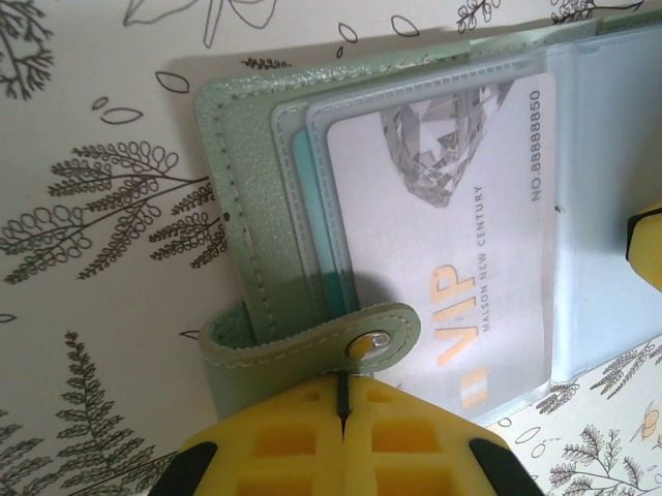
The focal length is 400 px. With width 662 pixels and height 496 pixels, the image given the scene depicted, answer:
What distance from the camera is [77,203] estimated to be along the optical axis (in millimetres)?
67

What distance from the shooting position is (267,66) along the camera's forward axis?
74mm

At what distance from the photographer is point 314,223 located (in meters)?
0.079

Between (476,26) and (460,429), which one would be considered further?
(476,26)

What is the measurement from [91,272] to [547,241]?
10.3cm

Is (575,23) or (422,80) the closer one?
(422,80)

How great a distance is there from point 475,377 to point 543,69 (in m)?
0.077

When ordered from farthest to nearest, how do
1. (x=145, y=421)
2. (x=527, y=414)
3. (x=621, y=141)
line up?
1. (x=527, y=414)
2. (x=621, y=141)
3. (x=145, y=421)

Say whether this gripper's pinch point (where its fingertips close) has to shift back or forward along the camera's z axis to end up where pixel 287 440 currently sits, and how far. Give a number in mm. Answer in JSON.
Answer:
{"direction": "back", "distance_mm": 23}

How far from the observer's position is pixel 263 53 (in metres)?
0.073

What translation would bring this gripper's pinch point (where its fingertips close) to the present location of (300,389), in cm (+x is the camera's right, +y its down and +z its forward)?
(-0.9, -0.6, -1.2)

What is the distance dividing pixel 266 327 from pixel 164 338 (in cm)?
2.0

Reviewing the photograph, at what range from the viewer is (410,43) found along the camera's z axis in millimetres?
84

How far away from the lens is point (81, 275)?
7.0cm

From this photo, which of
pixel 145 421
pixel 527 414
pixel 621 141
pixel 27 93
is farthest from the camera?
pixel 527 414

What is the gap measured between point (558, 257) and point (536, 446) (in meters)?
0.076

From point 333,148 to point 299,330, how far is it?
0.124 ft

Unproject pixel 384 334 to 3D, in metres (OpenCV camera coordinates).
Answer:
(0.010, 0.018, 0.084)

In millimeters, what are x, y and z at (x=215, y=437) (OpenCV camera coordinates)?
(-19, 31, 65)

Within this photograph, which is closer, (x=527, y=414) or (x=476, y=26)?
(x=476, y=26)

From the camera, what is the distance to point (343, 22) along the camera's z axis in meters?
0.078

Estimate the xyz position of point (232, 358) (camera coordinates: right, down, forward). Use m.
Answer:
(-0.019, 0.020, 0.074)

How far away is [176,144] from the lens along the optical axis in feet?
0.233

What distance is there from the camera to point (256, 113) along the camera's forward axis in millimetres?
71

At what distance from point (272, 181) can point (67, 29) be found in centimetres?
3.9

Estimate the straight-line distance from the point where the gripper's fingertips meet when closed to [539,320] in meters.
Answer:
0.059

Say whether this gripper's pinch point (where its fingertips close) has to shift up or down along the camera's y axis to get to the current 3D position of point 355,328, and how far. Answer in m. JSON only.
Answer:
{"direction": "up", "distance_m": 0.019}
